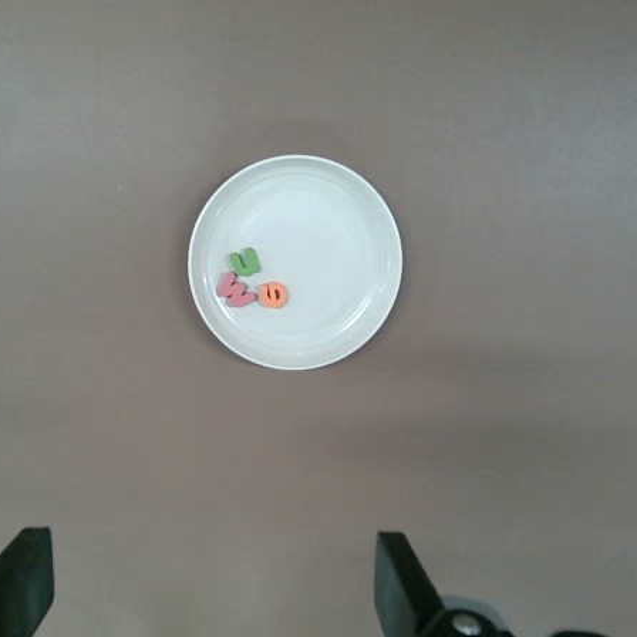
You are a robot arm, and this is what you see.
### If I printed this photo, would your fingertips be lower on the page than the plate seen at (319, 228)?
Yes

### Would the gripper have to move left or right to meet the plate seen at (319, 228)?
Right

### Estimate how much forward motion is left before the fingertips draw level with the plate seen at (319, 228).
37.4 cm

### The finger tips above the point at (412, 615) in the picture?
Yes

